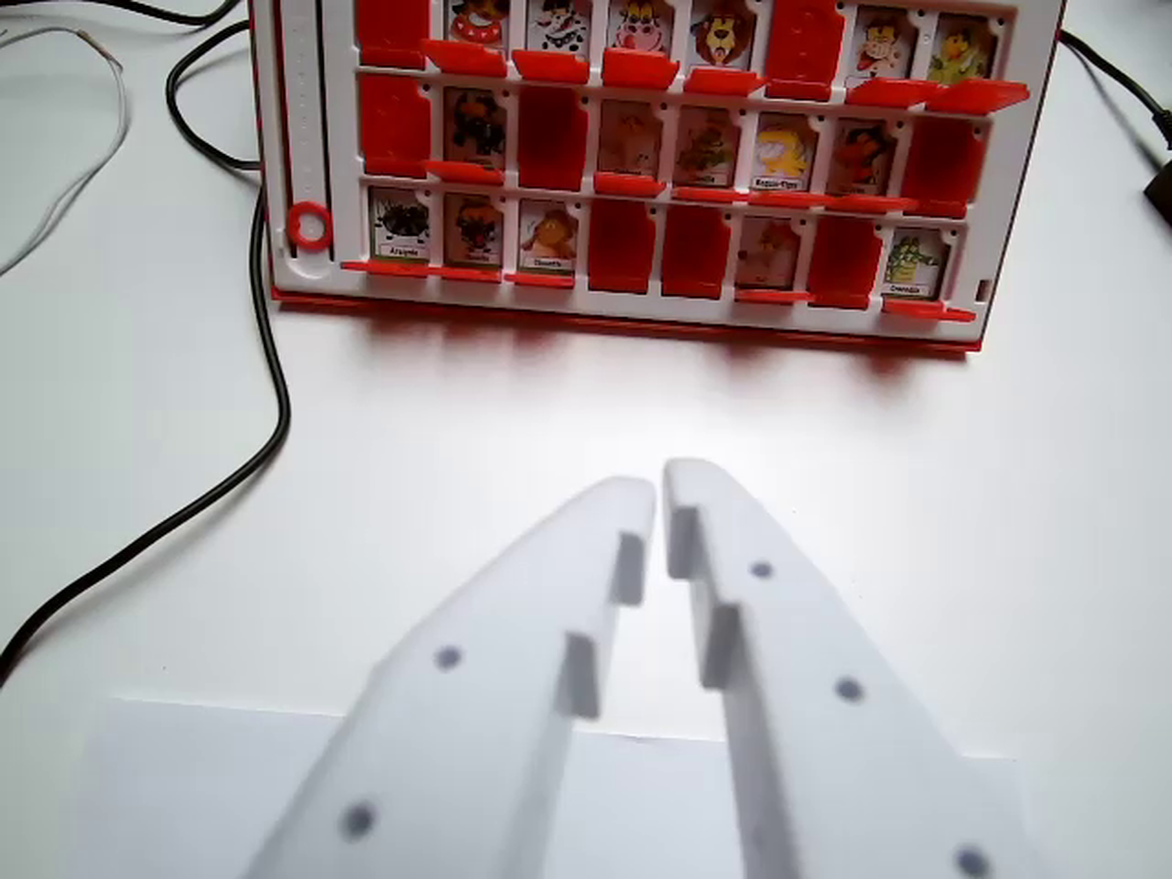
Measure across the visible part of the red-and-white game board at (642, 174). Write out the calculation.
Real span ≈ 30.6 cm
Opposite edges: (266, 174), (1022, 174)
Span in the image = 1022 - 266 = 756 px
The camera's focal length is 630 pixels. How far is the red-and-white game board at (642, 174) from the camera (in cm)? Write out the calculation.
Depth = focal length × real span / span in the image = 630 × 30.6 / 756 = 25.5 cm
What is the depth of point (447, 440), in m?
0.26
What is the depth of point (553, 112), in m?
0.25
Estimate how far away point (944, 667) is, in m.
0.22
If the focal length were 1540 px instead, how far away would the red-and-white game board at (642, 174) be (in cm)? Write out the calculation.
Depth = focal length × real span / span in the image = 1540 × 30.6 / 756 = 62.3 cm
